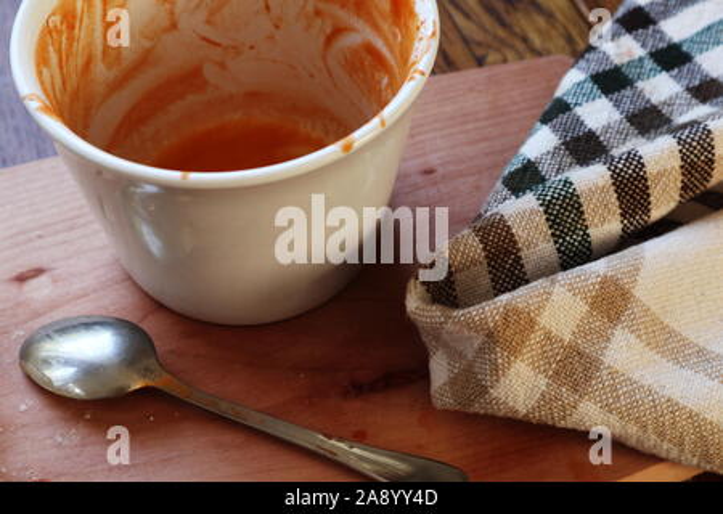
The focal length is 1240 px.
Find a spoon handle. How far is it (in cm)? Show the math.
Position in the image: (322, 442)
Edges: (151, 384), (463, 481)
Size in the image = sqrt((463 - 151)^2 + (481 - 384)^2) = 327 px
True size ≈ 9.7 cm
Depth = focal length * true size / size in the image = 1240 * 9.7 / 327 = 36.8 cm
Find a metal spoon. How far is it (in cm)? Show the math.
Position in the image: (138, 368)
Edges: (29, 339), (463, 481)
Size in the image = sqrt((463 - 29)^2 + (481 - 339)^2) = 457 px
True size ≈ 14.1 cm
Depth = focal length * true size / size in the image = 1240 * 14.1 / 457 = 38.3 cm
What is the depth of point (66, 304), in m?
0.405
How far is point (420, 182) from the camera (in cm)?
43.9
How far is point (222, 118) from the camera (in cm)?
46.7
